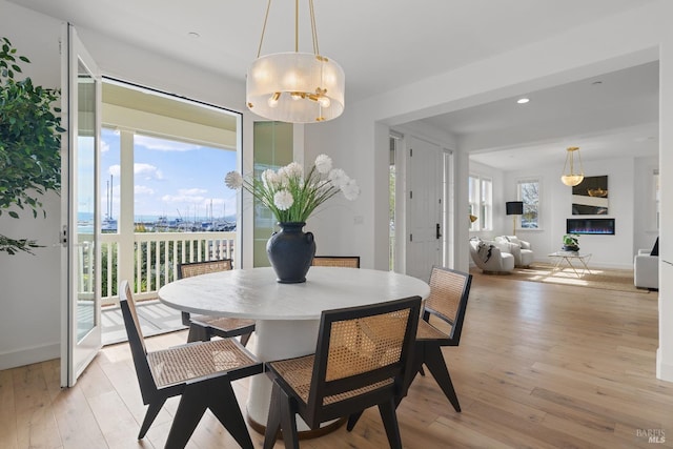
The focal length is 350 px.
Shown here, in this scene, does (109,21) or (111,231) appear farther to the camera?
(111,231)

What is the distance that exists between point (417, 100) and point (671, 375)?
307cm

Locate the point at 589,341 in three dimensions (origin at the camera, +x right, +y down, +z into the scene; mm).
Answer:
(2252, 1039, 3123)

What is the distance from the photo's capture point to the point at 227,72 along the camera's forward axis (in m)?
3.50

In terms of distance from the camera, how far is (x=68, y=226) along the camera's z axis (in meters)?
2.24

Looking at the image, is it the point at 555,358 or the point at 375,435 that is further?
the point at 555,358

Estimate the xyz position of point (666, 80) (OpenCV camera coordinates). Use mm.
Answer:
(2236, -977, 2379)

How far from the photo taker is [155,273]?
4754 millimetres

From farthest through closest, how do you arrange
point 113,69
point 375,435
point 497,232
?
point 497,232 > point 113,69 > point 375,435

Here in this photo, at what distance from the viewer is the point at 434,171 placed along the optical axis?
5602 mm

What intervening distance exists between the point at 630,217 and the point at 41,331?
10.8 metres

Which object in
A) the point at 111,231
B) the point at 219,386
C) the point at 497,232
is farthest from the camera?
the point at 497,232

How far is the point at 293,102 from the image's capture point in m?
2.29

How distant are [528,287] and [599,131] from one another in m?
2.52

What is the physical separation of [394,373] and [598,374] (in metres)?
2.03

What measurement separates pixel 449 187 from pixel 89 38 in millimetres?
5142

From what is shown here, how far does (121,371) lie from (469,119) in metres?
5.15

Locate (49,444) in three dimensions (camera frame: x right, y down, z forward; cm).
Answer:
(-135, 103, 165)

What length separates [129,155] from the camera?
14.5 feet

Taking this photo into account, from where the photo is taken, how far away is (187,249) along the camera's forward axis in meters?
5.03

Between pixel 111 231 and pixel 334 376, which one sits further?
pixel 111 231

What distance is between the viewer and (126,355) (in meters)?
2.75

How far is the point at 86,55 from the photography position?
2.51 m
